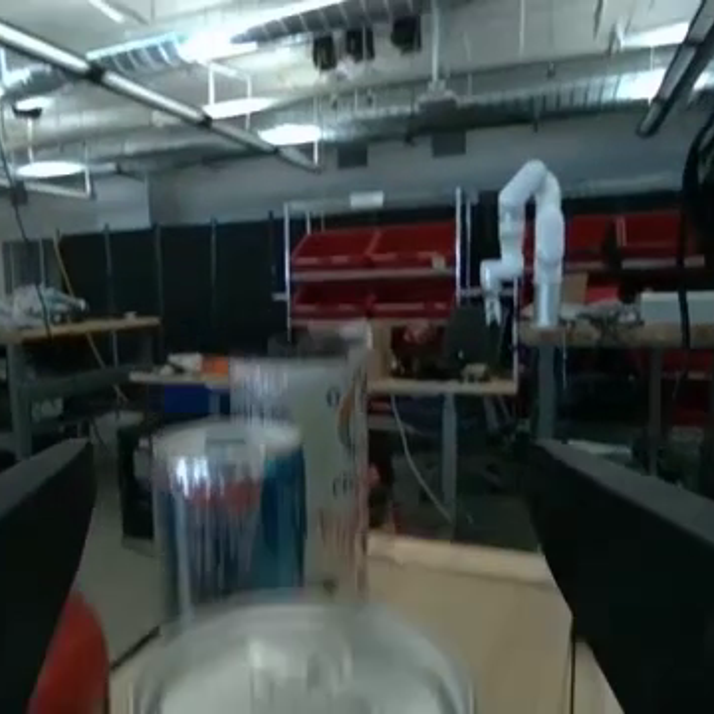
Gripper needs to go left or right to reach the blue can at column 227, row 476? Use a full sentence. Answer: Horizontally, the blue can at column 227, row 476 is offset from the gripper to the left.
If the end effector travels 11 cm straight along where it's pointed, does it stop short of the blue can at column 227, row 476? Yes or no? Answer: no
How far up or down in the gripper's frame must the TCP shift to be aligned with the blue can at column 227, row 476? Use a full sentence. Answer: The up/down offset of the blue can at column 227, row 476 from the tool axis, in the end effector's frame, is 4.7 cm down.
